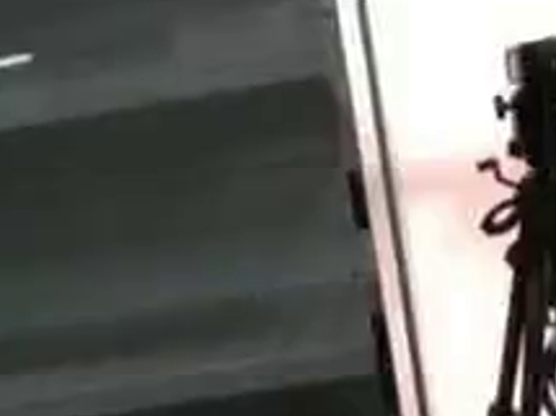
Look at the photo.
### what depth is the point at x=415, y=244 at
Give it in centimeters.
150.1 centimeters

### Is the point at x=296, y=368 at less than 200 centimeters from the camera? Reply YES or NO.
YES

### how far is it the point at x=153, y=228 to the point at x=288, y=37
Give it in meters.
0.373 meters

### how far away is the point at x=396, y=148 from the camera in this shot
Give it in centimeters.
150.1 centimeters

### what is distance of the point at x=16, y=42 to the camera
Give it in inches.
58.3 inches

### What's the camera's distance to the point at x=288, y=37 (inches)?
55.4 inches

